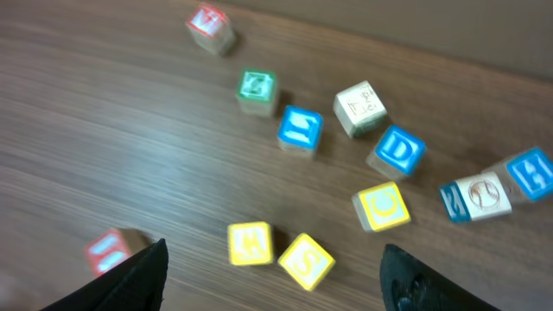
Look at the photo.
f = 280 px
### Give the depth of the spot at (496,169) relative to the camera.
approx. 22.0 cm

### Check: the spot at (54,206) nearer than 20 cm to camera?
no

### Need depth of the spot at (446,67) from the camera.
approx. 26.7 cm

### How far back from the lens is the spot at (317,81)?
approx. 27.4 cm

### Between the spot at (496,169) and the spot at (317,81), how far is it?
approx. 16.7 cm

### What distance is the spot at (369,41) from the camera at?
approx. 28.2 cm

